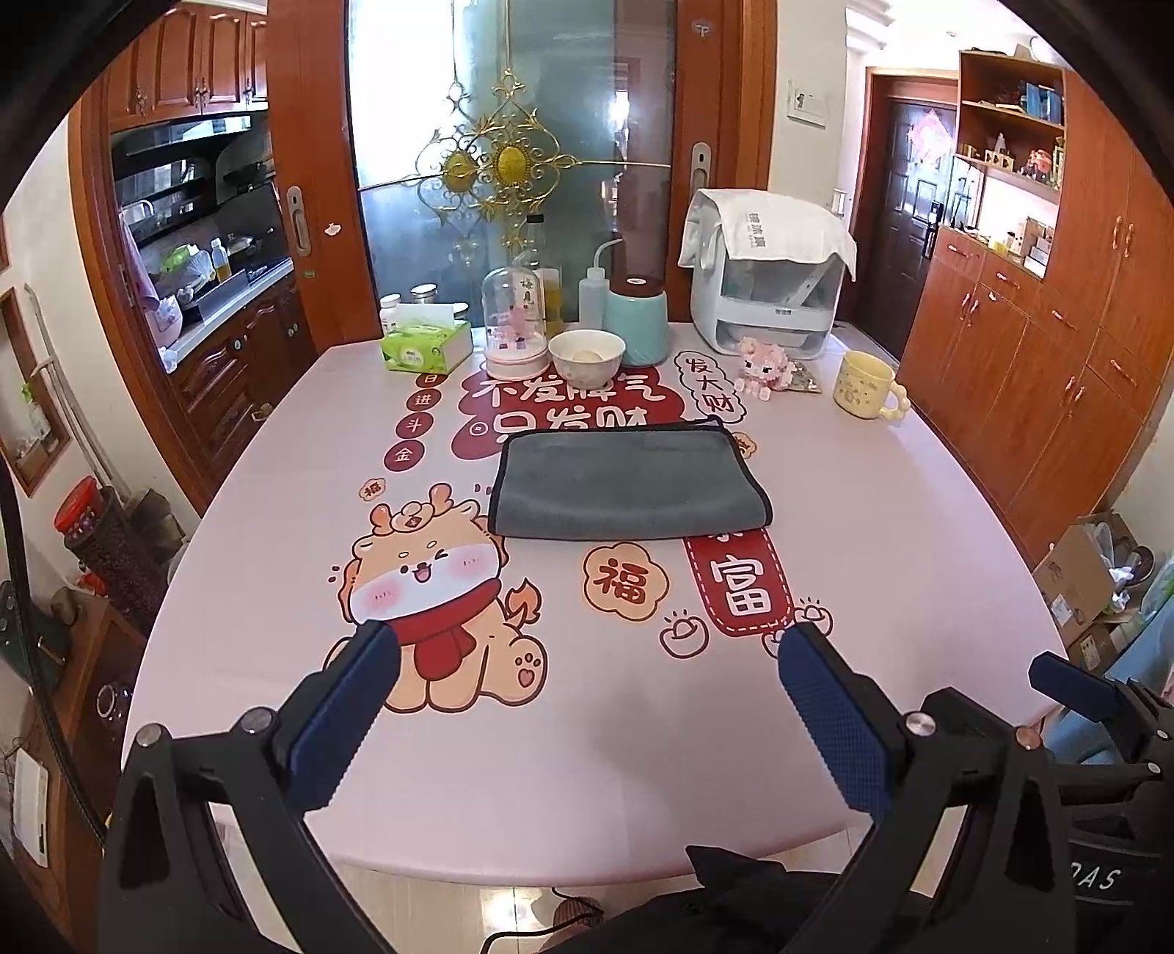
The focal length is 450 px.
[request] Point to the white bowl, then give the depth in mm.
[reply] <587, 357>, 656 mm
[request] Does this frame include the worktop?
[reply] yes
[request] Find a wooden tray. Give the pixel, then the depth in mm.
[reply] wooden tray not visible
